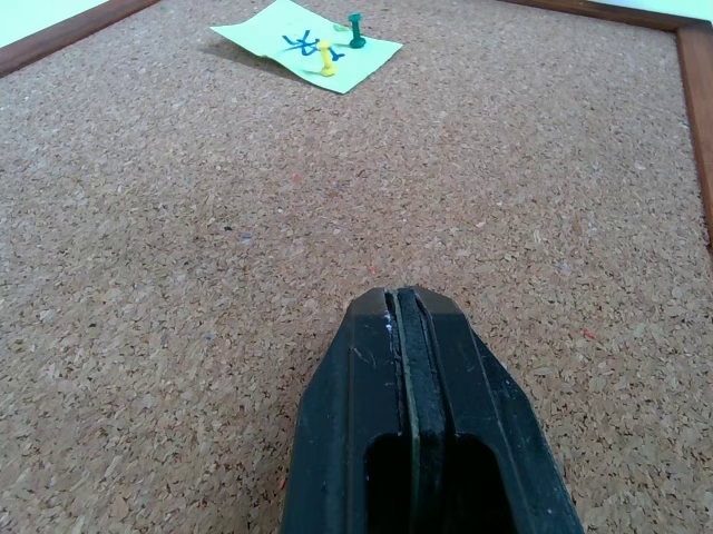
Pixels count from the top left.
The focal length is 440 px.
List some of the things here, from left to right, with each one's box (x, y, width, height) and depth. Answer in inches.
- green sticky note: [212, 0, 189, 93]; 8.1 in
- yellow push pin: [318, 40, 18, 37]; 7.5 in
- green push pin: [348, 13, 17, 36]; 8.0 in

